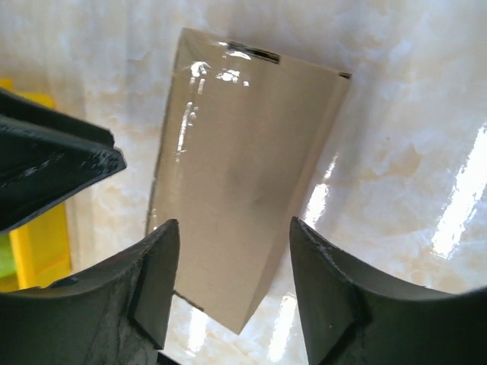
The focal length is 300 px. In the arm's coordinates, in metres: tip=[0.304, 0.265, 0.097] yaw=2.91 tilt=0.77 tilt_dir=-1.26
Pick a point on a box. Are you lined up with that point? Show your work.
Box: at (243, 167)
Where the gripper would land if lowered vertically: (258, 209)
Offset right in the image ~ -0.009 m
Offset up in the image ~ 0.025 m
Image right, in the arm's axes = (cos(yaw), sin(yaw)) = (cos(2.91), sin(2.91)) = (-0.973, 0.230)
Image up, in the arm's axes = (-sin(yaw), cos(yaw)) = (-0.230, -0.973)
Move = offset right * image right + offset up * image up = -0.009 * (-0.973, 0.230) + 0.025 * (-0.230, -0.973) = (0.003, -0.026) m
New position = tip + move = (0.304, 0.265) + (0.003, -0.026) = (0.307, 0.239) m
Length of the move = sqrt(0.003**2 + (-0.026)**2) = 0.026 m
Lined up (within 0.02 m)? 0.026 >= 0.02, so no
